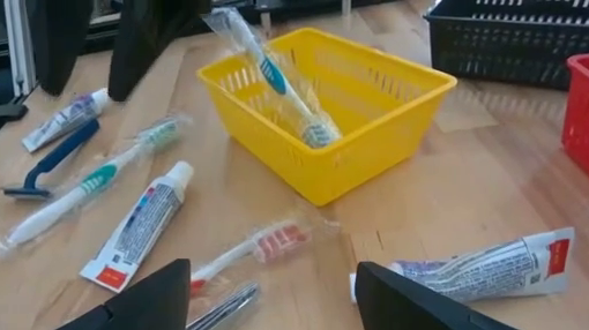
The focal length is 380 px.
Input: Measuring sideways from the tube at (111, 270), which edge of the frame, left or right, could a ruler reach only in the longest distance?
Output: right
Input: When adding a border on one side to centre the tube, which side is left without a border, left or right?
Output: right
